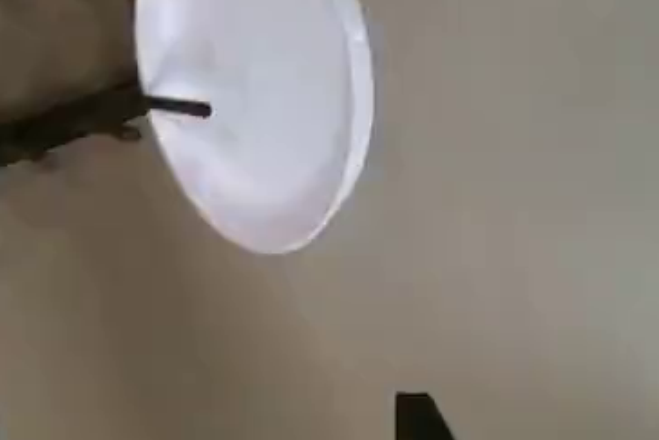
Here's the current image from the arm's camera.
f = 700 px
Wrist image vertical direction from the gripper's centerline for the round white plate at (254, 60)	up
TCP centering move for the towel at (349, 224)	not in the image
